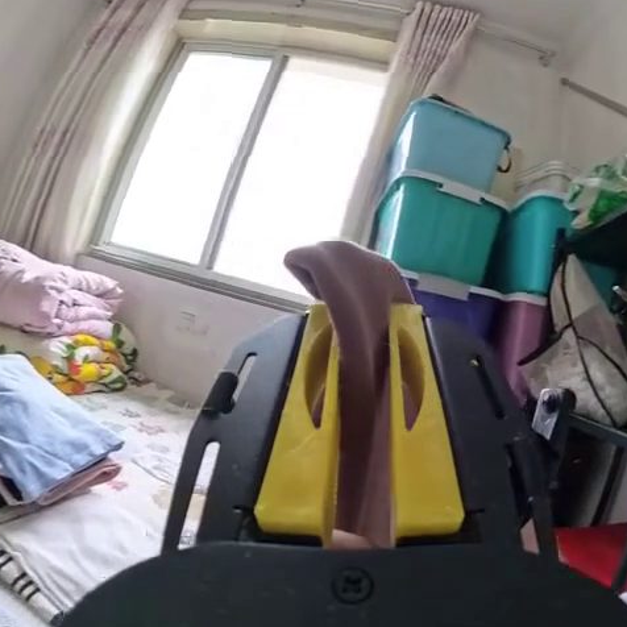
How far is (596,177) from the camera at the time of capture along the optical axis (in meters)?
0.72

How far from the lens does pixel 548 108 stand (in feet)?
5.60

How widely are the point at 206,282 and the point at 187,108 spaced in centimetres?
124.2

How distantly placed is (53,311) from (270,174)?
138.8 cm

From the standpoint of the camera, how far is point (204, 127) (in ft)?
7.12

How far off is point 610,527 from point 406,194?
126.6 centimetres

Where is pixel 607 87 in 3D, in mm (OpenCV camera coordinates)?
(1439, -1130, 1244)

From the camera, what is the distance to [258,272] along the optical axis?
2094mm

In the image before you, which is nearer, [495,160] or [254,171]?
[495,160]

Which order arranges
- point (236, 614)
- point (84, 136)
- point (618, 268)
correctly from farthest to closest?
point (84, 136)
point (618, 268)
point (236, 614)

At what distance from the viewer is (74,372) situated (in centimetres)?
135.6

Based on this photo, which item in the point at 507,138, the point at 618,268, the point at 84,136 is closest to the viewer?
the point at 618,268

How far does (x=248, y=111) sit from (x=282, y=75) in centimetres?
33.4

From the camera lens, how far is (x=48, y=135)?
1.87 metres

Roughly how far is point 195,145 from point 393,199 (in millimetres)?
1524

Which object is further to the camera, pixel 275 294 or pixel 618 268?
pixel 275 294

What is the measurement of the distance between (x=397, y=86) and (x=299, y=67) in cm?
81.1

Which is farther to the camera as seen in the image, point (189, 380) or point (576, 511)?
point (189, 380)

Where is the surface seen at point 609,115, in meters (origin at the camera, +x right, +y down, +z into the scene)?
(1.406, -0.960, 1.253)

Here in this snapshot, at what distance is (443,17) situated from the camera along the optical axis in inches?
65.92

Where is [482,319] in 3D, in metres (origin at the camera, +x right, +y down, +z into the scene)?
(0.553, 0.024, 1.131)

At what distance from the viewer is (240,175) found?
83.29 inches

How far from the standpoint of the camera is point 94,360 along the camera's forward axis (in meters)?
1.50
